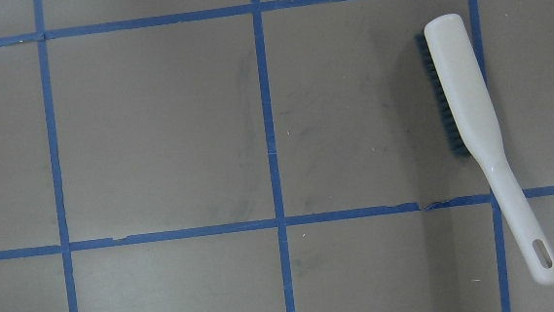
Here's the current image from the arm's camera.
[request] Figure out the length of the handle seen at [540, 258]. [cm] Roughly is fine.
[reply] 12 centimeters
